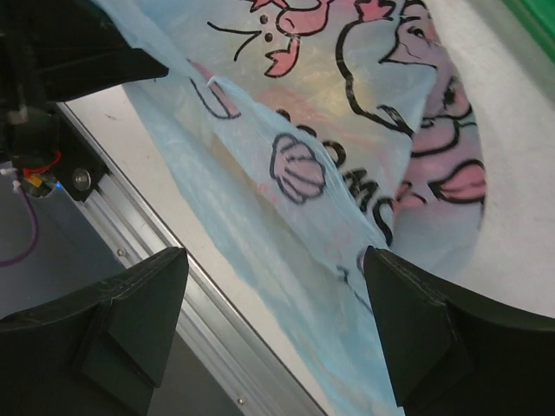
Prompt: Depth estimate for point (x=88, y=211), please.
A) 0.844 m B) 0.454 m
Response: B) 0.454 m

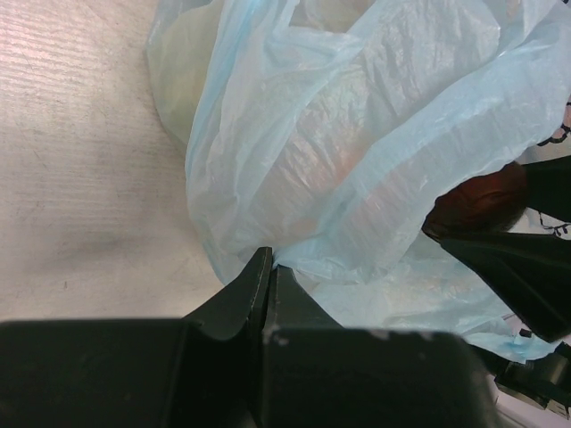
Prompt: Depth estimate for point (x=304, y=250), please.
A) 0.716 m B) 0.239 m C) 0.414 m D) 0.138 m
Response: D) 0.138 m

